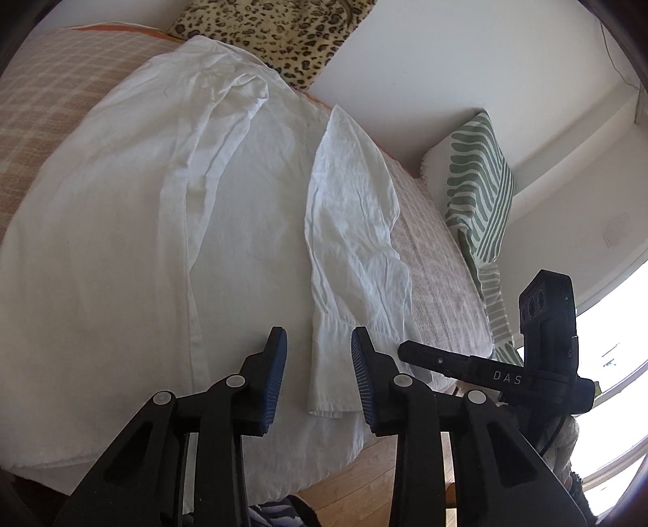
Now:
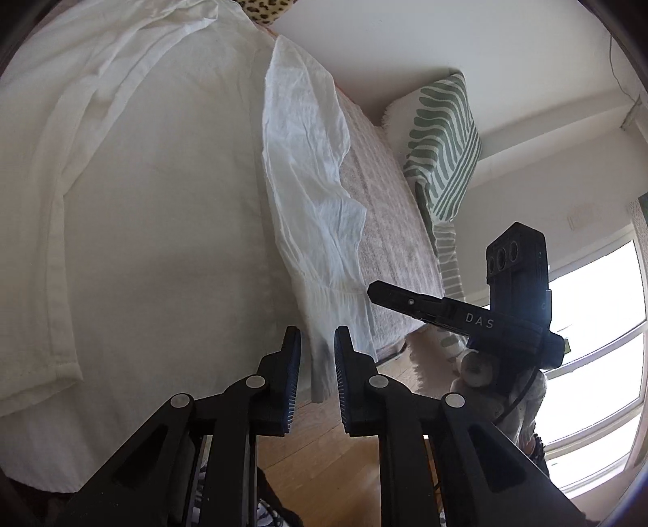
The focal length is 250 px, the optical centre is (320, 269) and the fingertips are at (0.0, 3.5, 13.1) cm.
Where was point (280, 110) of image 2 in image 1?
[336, 179]
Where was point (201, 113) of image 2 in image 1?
[277, 202]
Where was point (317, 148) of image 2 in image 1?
[369, 213]
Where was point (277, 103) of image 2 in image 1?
[333, 172]
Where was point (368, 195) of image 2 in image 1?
[418, 255]
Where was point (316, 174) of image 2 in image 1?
[367, 236]
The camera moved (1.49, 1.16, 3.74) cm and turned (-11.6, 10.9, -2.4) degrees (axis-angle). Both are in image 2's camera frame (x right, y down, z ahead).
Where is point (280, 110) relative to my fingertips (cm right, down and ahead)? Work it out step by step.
Same point in image 1: (336, 179)
Lens distortion: too large to triangulate
Depth by eye ≈ 19.7 cm
Right of the camera ≈ -3.7 cm
Down from the camera ≈ -14.8 cm
Offset = (right, down, depth) − fingertips = (-3.7, -14.8, 19.7) − (0.0, 3.5, 13.1) = (-3.7, -18.3, 6.6) cm
Between the fingers? no
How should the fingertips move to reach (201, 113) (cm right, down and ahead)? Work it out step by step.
Same point in image 1: (277, 202)
Lens distortion: too large to triangulate
Depth by eye ≈ 12.4 cm
Right of the camera ≈ -7.7 cm
Down from the camera ≈ -10.0 cm
Offset = (right, down, depth) − fingertips = (-7.7, -10.0, 12.4) − (0.0, 3.5, 13.1) = (-7.7, -13.5, -0.7) cm
Between the fingers? no
